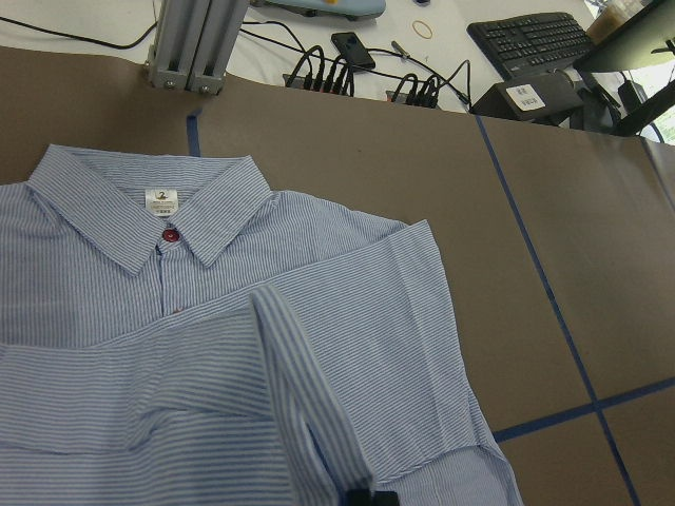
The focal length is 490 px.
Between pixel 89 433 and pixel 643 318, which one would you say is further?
pixel 643 318

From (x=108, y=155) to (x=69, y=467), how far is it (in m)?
0.243

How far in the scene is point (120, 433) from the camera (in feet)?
1.050

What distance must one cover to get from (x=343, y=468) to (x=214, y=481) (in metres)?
0.158

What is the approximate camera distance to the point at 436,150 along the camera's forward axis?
2.007ft

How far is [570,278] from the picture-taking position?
2.023 feet

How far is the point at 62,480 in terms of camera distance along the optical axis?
0.296m

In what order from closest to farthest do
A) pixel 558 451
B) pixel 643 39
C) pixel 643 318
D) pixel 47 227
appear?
1. pixel 47 227
2. pixel 558 451
3. pixel 643 318
4. pixel 643 39

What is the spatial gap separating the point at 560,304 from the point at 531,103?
412 millimetres

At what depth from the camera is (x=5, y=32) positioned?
1.767 feet

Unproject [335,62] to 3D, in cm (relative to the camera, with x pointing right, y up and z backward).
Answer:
(-0.3, 25.8, -65.5)

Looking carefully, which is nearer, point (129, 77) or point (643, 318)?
point (129, 77)

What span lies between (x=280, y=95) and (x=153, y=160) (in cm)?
17.0

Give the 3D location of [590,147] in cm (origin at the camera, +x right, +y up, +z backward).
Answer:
(40.8, 17.7, -79.4)

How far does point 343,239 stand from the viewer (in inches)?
19.03

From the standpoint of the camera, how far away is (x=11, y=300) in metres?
0.331

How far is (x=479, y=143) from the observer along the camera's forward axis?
0.659 meters

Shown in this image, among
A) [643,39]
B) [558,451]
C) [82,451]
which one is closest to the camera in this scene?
[82,451]

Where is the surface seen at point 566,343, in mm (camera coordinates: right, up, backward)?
(261, -100, -560)

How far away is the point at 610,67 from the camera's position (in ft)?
2.857

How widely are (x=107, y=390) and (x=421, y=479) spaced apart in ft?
0.831

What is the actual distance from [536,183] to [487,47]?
0.438 m

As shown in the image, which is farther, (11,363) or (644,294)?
(644,294)
